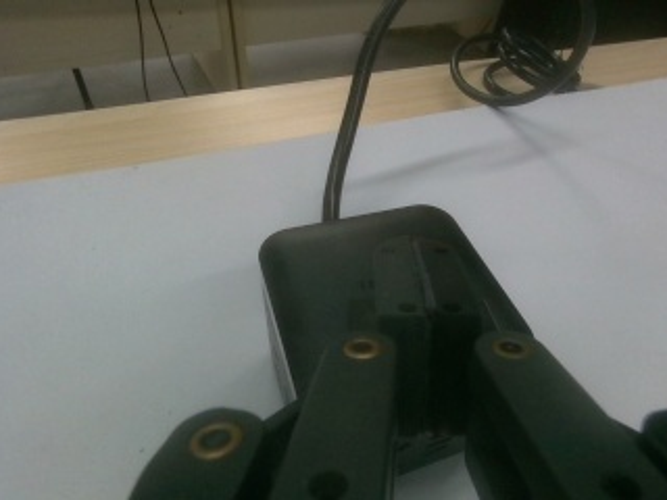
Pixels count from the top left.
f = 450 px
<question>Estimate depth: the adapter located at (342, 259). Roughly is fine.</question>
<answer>I'd estimate 5 inches.</answer>
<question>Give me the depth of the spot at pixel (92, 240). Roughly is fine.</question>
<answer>The spot at pixel (92, 240) sits about 8 inches away.</answer>
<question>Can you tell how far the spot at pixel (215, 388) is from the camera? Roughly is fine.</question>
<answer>It's roughly 6 inches from the lens.</answer>
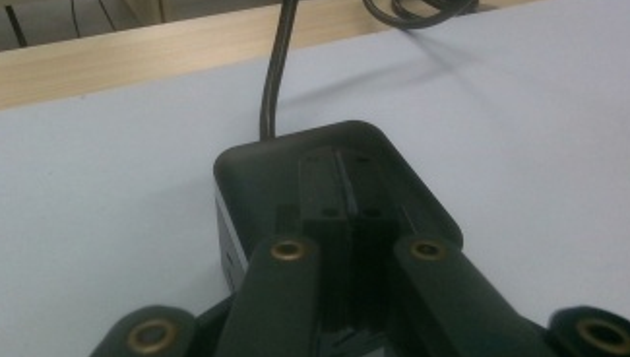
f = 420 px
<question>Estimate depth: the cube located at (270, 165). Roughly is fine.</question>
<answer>I'd estimate 5 inches.</answer>
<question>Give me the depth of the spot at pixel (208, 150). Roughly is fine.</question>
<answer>The spot at pixel (208, 150) sits about 8 inches away.</answer>
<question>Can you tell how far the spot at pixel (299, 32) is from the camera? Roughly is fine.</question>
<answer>It's roughly 13 inches from the lens.</answer>
